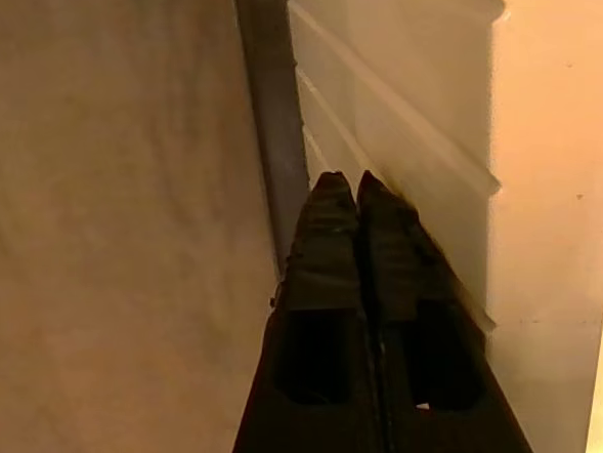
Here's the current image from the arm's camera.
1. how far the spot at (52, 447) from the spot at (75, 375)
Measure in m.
0.086 m
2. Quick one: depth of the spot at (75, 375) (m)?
0.583 m
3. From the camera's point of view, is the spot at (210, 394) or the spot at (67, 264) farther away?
The spot at (210, 394)
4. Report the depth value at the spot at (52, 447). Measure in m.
0.611 m
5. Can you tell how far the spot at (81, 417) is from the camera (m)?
0.603 m
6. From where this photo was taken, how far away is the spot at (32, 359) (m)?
0.567 m
